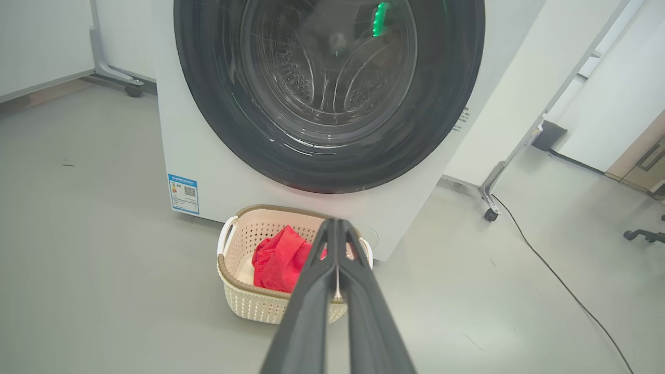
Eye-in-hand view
the spot at pixel column 427, row 17 distance from lens (cm)	37.6
the spot at pixel column 399, row 196 vs the spot at pixel column 422, row 35 nearer camera	spot at pixel column 422, row 35
the spot at pixel column 371, row 231 compared to the spot at pixel column 461, row 110, nearer	spot at pixel column 461, row 110
distance camera to the spot at pixel column 195, row 194 (cm)	60.1
range to the spot at pixel column 75, row 192 (cm)	53.8
d(the spot at pixel column 75, row 192, the spot at pixel column 371, row 231) (cm)	68.3
